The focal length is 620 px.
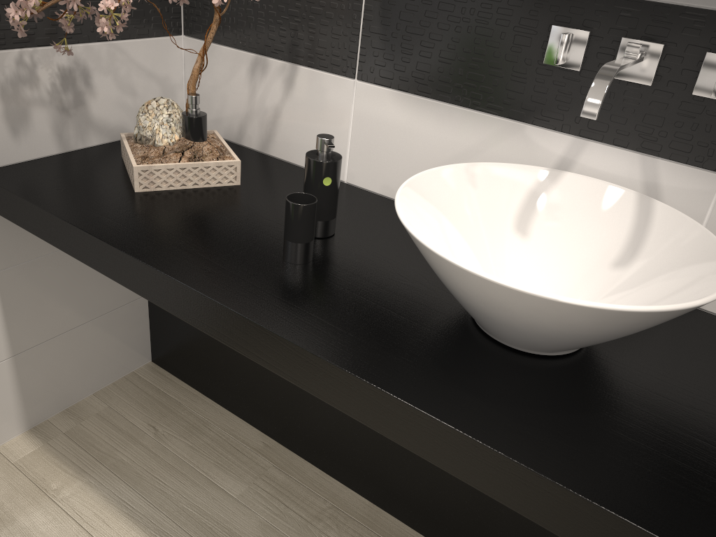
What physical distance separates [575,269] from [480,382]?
14.6 inches

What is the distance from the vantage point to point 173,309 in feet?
3.95

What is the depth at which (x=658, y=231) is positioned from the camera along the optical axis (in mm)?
1159

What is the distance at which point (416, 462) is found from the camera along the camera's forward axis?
5.36 feet

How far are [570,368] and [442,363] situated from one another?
0.72 feet

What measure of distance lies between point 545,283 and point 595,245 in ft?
0.40

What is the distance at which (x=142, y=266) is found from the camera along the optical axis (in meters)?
1.22

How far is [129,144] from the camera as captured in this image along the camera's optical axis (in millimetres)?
1618

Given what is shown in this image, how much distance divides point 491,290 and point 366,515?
1131 millimetres

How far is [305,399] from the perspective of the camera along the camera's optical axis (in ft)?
5.96

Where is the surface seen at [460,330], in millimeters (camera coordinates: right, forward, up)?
(184, 1115, -148)

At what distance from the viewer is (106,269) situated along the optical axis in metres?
1.30

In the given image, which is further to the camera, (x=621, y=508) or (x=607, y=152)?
(x=607, y=152)

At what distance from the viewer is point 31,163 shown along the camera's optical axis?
1590 mm

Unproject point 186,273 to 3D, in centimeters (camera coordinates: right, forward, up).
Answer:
(-33, 119, -5)

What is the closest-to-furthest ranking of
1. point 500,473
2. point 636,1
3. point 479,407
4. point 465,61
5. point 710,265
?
point 500,473, point 479,407, point 710,265, point 636,1, point 465,61

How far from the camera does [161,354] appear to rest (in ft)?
7.20

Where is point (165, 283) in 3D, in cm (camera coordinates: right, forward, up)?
(-37, 119, -7)

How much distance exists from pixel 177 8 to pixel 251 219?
2.64ft

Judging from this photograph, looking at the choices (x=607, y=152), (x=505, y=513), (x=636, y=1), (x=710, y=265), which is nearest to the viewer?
(x=710, y=265)

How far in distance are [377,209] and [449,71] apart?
1.23 feet

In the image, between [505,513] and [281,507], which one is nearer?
[505,513]

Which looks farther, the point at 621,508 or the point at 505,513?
the point at 505,513
